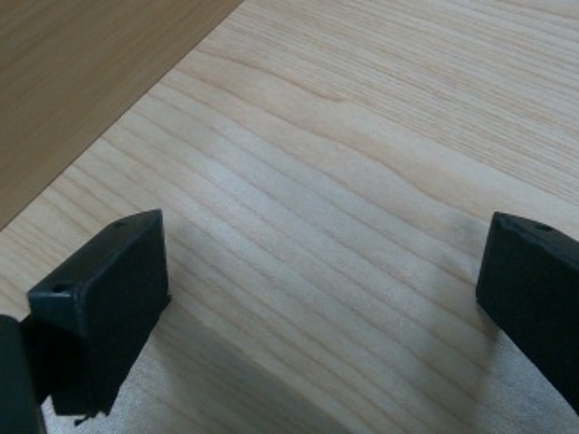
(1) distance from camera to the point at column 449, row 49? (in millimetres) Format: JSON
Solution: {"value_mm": 145}
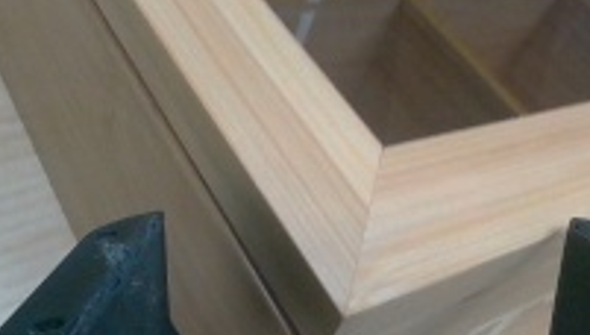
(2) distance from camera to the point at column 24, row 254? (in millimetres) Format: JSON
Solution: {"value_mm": 167}
